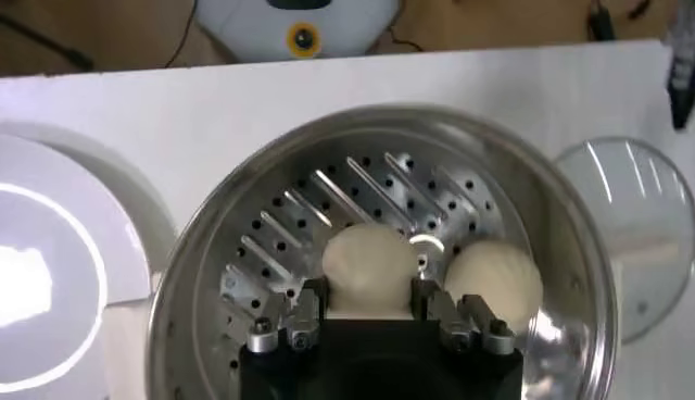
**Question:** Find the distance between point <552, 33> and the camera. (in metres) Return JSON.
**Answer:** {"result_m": 1.188}

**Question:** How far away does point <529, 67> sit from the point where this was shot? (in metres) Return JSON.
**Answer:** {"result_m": 0.445}

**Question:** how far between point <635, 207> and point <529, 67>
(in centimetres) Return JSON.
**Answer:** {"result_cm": 24.4}

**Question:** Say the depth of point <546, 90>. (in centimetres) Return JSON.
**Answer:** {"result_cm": 45.1}

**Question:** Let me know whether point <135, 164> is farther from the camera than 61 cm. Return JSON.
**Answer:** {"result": false}

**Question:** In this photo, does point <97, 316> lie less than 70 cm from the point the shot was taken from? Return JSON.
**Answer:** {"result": true}

